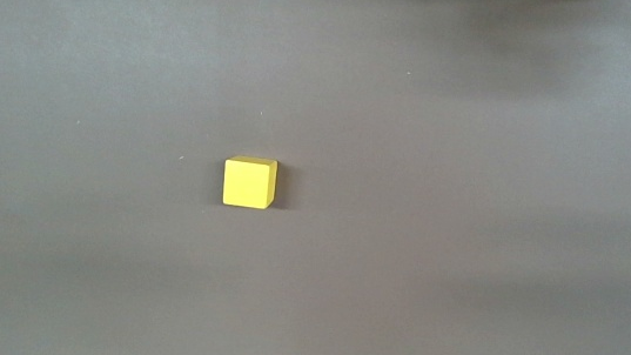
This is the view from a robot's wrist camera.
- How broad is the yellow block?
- 5.3 centimeters
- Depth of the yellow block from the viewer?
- 49.4 centimeters
